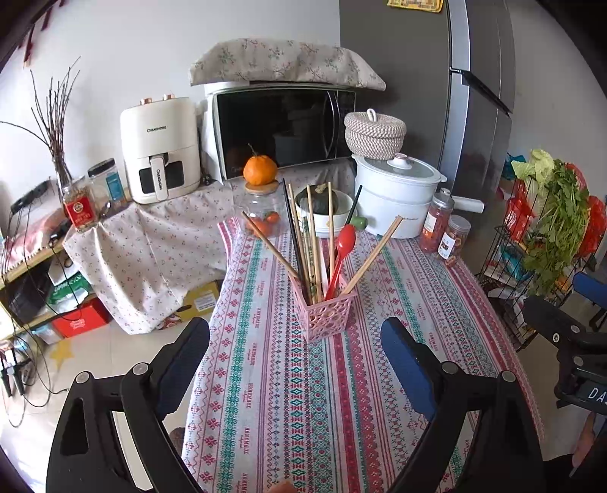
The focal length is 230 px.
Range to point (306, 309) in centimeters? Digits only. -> 30.2
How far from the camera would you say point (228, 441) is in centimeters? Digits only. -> 23.2
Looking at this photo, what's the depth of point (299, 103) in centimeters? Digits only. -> 57.3
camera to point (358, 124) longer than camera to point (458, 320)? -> yes
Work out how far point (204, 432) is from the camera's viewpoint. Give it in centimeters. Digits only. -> 23.6
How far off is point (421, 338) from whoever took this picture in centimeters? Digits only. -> 35.6
